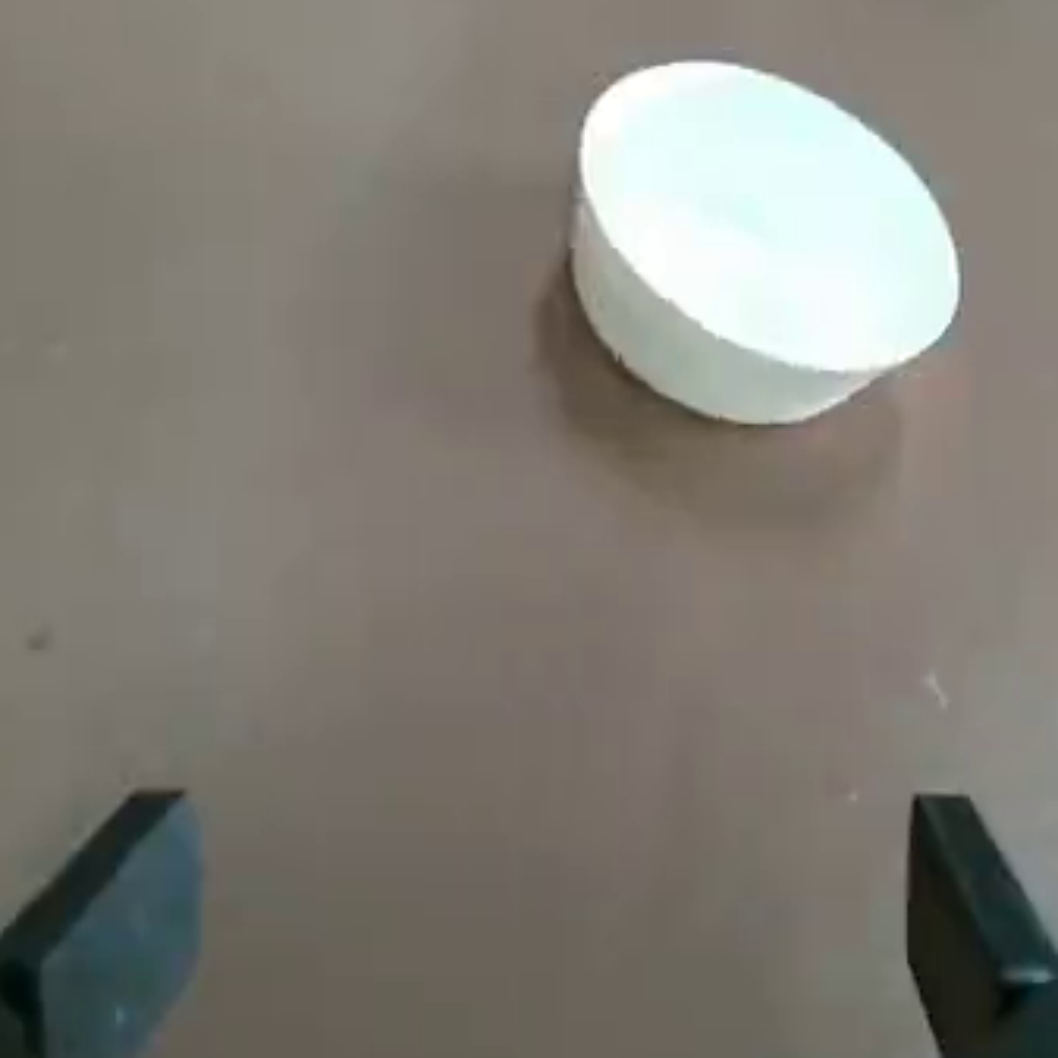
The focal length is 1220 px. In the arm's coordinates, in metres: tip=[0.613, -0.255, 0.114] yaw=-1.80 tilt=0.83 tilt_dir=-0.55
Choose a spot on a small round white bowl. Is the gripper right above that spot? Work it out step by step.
Small round white bowl: at (761, 246)
Spot straight below the gripper: (407, 995)
Offset right in the picture ≈ 0.089 m
Offset up in the picture ≈ 0.231 m
Picture right, in the arm's axes = (cos(yaw), sin(yaw)) = (cos(-1.80), sin(-1.80)) = (-0.227, -0.974)
Picture up, in the arm's axes = (-sin(yaw), cos(yaw)) = (0.974, -0.227)
Move = offset right · picture right + offset up · picture up = 0.089 · (-0.227, -0.974) + 0.231 · (0.974, -0.227) = (0.205, -0.139) m
Target = tip + move = (0.613, -0.255) + (0.205, -0.139) = (0.818, -0.394) m
Length of the move = √(0.205² + (-0.139)²) = 0.248 m
Lined up (within 0.02 m)? 0.248 ≥ 0.02, so no
